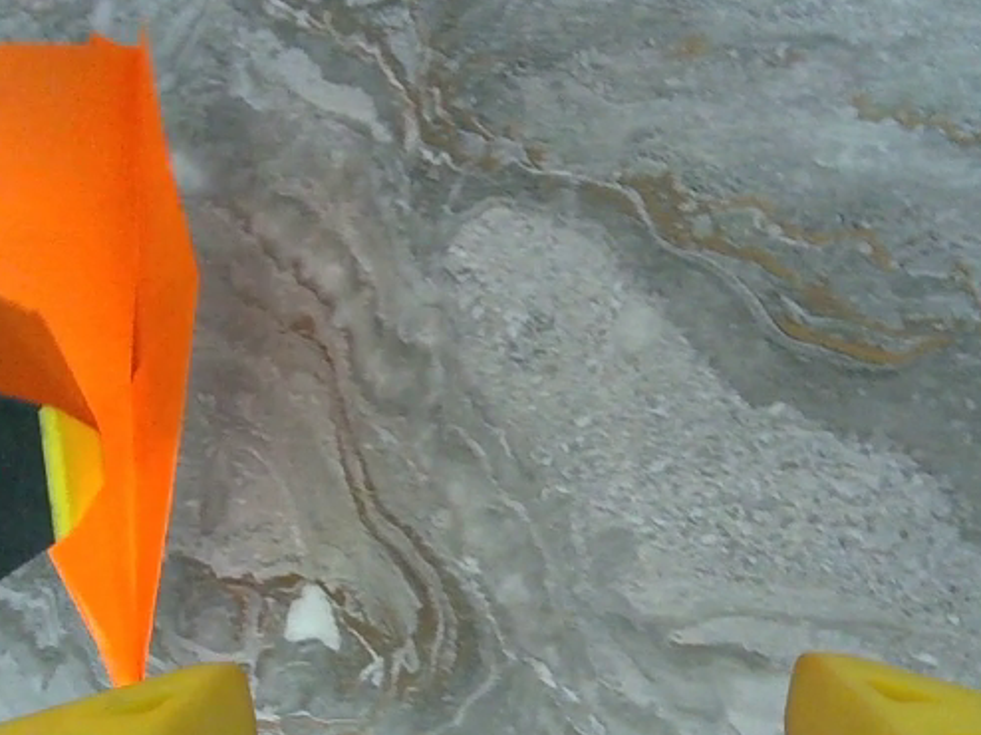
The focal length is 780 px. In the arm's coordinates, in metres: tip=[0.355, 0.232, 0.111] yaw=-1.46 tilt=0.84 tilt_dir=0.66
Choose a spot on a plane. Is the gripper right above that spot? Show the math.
Plane: at (100, 265)
Spot straight below the gripper: (730, 649)
Error right in the image ≈ -0.148 m
Error up in the image ≈ 0.103 m
Image right, in the arm's axes = (cos(yaw), sin(yaw)) = (cos(-1.46), sin(-1.46)) = (0.111, -0.994)
Image up, in the arm's axes = (-sin(yaw), cos(yaw)) = (0.994, 0.111)
Move = error right × image right + error up × image up = -0.148 × (0.111, -0.994) + 0.103 × (0.994, 0.111) = (0.086, 0.159) m
New position = tip + move = (0.355, 0.232) + (0.086, 0.159) = (0.441, 0.391) m
Length of the move = √(0.086² + 0.159²) = 0.181 m
Lined up (within 0.02 m)? 0.181 ≥ 0.02, so no
